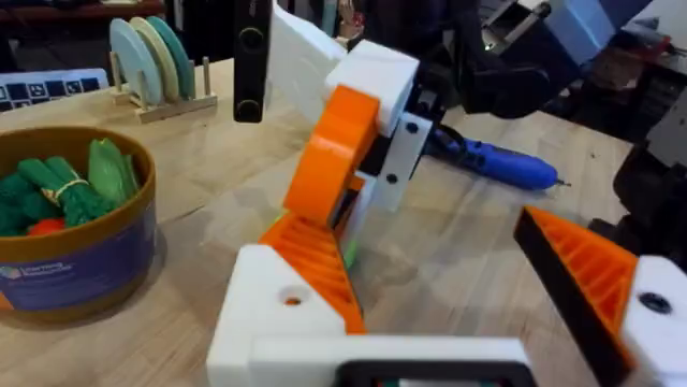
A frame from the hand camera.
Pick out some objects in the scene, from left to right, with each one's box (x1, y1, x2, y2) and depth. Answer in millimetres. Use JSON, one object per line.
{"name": "checkered marker board", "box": [0, 69, 109, 113], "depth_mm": 1253}
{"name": "brown basket", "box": [0, 127, 156, 322], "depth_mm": 325}
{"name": "green toy vegetable", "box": [18, 157, 114, 227], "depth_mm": 273}
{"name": "red toy vegetable", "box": [28, 218, 64, 235], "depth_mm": 273}
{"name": "green toy vegetable", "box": [88, 139, 138, 206], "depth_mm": 299}
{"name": "blue screwdriver", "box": [427, 125, 570, 190], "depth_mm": 549}

